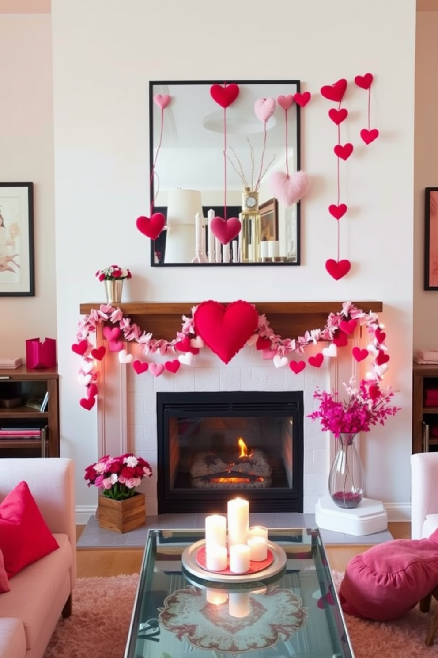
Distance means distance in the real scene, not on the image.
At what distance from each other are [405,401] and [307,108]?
168cm

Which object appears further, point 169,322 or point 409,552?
point 169,322

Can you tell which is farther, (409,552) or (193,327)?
(193,327)

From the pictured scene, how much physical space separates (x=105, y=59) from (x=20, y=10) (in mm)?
812

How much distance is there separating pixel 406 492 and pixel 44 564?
87.0 inches

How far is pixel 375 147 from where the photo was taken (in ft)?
12.3

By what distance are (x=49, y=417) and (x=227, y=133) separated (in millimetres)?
1839

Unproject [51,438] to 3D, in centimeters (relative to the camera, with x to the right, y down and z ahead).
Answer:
(-94, 61, 389)

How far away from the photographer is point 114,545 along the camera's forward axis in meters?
3.48

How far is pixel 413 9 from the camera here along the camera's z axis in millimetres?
3684

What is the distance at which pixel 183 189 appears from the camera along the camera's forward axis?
3734 mm

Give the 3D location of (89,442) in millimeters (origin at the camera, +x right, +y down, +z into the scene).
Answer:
(-718, 632, 3865)

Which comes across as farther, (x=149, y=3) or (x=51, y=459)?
(x=149, y=3)

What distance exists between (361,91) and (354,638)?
2.68m

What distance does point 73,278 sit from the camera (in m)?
3.81

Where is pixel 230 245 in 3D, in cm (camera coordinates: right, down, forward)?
(6, -46, 379)

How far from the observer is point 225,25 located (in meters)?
3.69

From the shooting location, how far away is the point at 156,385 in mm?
3861

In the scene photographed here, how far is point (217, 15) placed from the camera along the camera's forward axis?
145 inches

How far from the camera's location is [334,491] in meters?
3.68

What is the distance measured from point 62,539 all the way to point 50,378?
1.34 m
